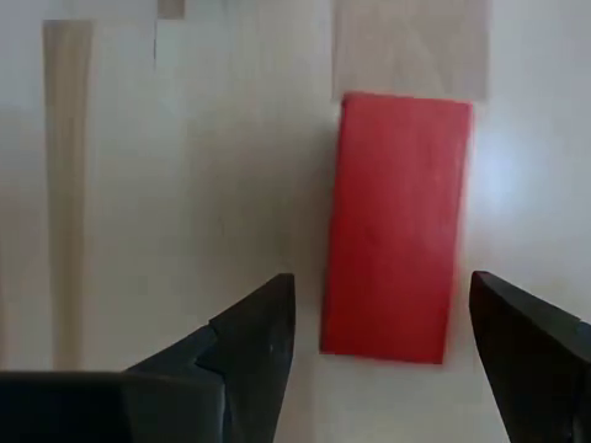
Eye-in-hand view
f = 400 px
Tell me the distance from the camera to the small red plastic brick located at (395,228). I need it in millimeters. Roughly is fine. 85 mm
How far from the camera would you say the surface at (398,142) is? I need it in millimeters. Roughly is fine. 84 mm
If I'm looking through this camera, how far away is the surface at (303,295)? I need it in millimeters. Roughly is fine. 120 mm
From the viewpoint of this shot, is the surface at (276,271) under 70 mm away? no
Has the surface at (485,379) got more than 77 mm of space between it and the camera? yes
